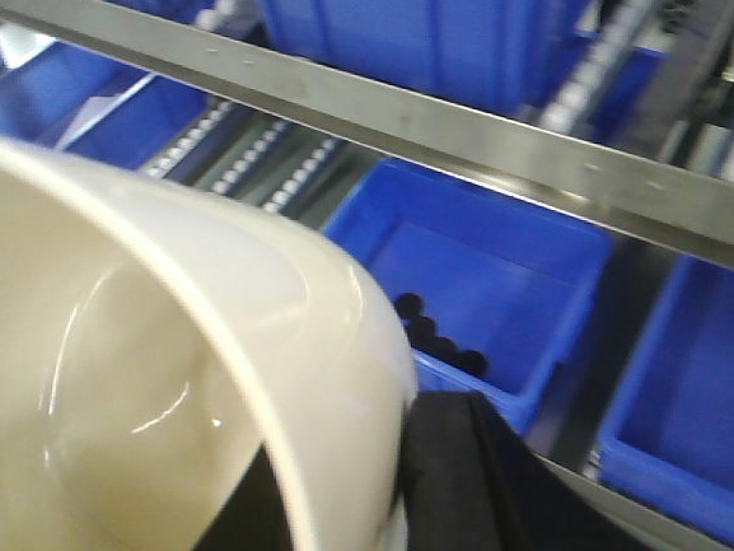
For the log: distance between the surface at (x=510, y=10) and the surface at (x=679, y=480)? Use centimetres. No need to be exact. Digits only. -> 56
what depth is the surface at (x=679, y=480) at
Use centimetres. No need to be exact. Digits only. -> 74
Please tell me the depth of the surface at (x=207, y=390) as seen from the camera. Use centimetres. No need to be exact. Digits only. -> 16
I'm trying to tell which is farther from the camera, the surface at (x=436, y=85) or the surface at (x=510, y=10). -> surface at (x=436, y=85)
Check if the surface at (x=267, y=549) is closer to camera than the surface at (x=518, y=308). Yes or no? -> Yes
